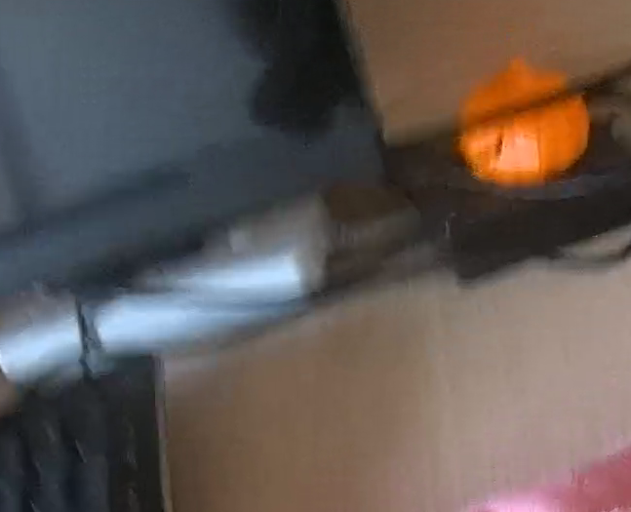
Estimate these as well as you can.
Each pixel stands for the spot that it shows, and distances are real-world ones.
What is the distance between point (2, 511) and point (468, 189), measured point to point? roughly 0.222 metres
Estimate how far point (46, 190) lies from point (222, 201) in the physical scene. roughly 0.061 metres
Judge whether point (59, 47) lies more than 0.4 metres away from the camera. nope
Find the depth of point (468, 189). roughly 0.311 metres
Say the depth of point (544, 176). roughly 0.297 metres
